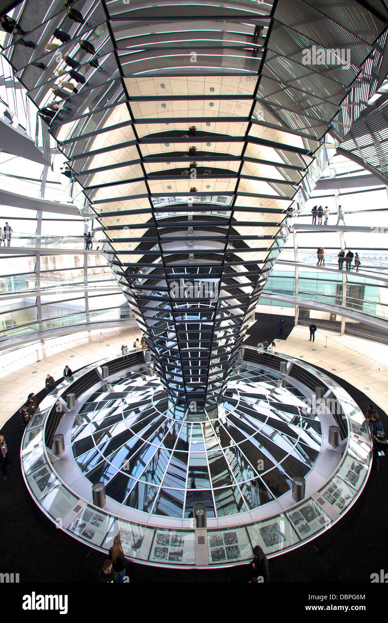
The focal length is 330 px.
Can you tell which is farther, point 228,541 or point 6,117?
point 6,117

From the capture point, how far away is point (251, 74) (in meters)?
5.46

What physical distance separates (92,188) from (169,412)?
8.56 meters

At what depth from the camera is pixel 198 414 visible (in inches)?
490

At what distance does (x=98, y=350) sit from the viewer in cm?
2231

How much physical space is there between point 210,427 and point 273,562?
16.2 feet

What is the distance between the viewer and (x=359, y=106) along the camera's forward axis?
678 cm

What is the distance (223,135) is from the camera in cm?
668

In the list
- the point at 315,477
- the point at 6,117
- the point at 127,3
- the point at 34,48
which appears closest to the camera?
the point at 127,3

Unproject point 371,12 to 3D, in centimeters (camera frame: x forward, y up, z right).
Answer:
(432, 391, 233)

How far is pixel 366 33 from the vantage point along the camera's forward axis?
4.89m

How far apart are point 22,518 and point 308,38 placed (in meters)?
12.4

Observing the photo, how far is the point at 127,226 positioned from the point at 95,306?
23045mm

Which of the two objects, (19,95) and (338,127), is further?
(19,95)

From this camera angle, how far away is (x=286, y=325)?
2623 centimetres

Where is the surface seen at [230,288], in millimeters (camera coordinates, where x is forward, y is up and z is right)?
(10367, 726, 1163)

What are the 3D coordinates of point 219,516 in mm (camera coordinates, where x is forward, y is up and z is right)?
(9375, -5817, 733)

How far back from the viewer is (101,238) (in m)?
9.84

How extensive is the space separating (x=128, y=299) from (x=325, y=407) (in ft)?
31.5

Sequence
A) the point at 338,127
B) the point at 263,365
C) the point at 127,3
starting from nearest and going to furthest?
the point at 127,3
the point at 338,127
the point at 263,365

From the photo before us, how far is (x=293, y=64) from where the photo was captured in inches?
227

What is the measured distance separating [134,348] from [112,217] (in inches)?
571

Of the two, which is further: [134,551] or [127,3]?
[134,551]
